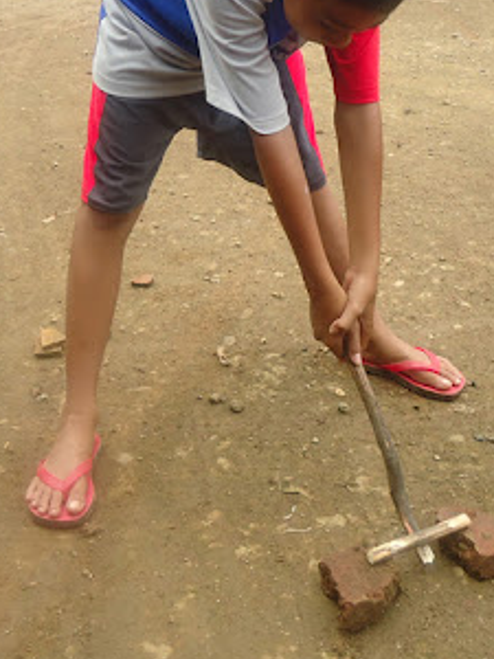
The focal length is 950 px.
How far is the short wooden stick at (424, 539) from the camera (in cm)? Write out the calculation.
Opposite edges: (367, 562), (471, 523)
Actual span ≈ 20.2 cm
Span in the image = √((471 - 367)² + (562 - 523)²) = 111 px
Depth = focal length · actual span / span in the image = 950 · 20.2 / 111 = 172.9 cm
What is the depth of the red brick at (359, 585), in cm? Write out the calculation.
Opposite edges: (339, 551), (376, 624)
Actual span ≈ 14.2 cm
Span in the image = √((376 - 339)² + (624 - 551)²) = 82 px
Depth = focal length · actual span / span in the image = 950 · 14.2 / 82 = 164.5 cm
